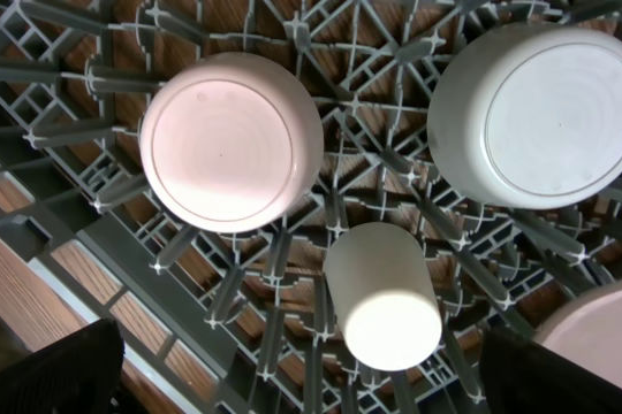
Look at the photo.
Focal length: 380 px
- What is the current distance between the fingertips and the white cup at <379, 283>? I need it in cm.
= 12.7
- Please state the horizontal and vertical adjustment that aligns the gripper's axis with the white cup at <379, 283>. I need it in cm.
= 4.4 right, 6.0 down
